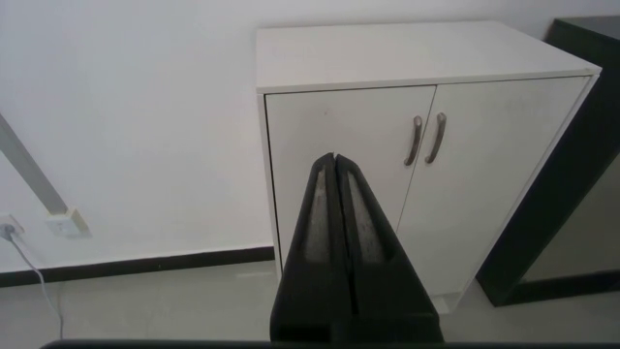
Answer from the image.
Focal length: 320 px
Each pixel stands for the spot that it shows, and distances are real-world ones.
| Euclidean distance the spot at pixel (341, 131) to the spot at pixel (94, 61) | 59.2 cm. |
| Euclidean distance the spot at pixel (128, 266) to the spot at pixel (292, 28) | 99.4 cm. |
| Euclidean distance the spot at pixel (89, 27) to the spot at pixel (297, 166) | 54.3 cm. |
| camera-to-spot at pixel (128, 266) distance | 114.3 cm. |
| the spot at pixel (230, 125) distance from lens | 84.5 cm. |
